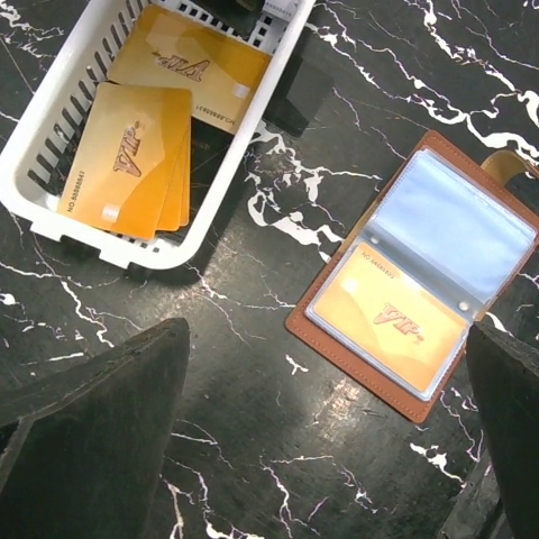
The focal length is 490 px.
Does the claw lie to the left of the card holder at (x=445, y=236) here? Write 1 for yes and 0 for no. 1
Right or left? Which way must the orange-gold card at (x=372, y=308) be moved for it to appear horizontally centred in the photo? left
